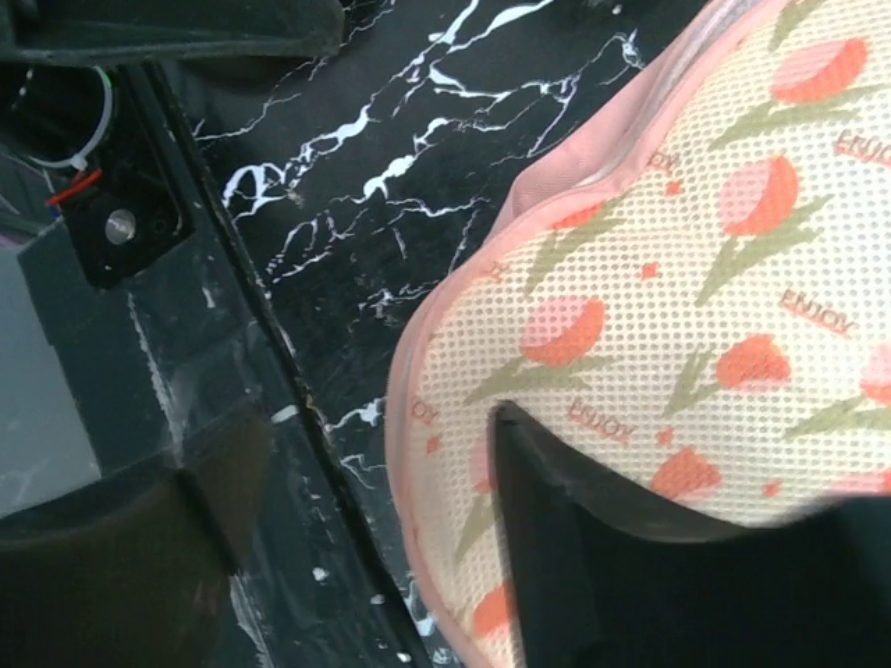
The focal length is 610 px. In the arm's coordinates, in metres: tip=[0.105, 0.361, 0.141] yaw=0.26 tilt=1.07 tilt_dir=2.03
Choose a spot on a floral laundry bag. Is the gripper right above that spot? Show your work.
Floral laundry bag: at (719, 299)
Going straight down, the gripper lands at: (447, 420)
Error right in the picture ~ 0.089 m
Error up in the picture ~ 0.036 m
Picture right, in the arm's axes = (cos(yaw), sin(yaw)) = (cos(0.26), sin(0.26)) = (0.966, 0.257)
Picture up, in the arm's axes = (-sin(yaw), cos(yaw)) = (-0.257, 0.966)
Move = error right * picture right + error up * picture up = 0.089 * (0.966, 0.257) + 0.036 * (-0.257, 0.966) = (0.077, 0.058) m
Goal = tip + move = (0.105, 0.361) + (0.077, 0.058) = (0.182, 0.419) m
Distance to move = sqrt(0.077**2 + 0.058**2) = 0.096 m
Lined up (within 0.02 m)? 0.096 >= 0.02, so no
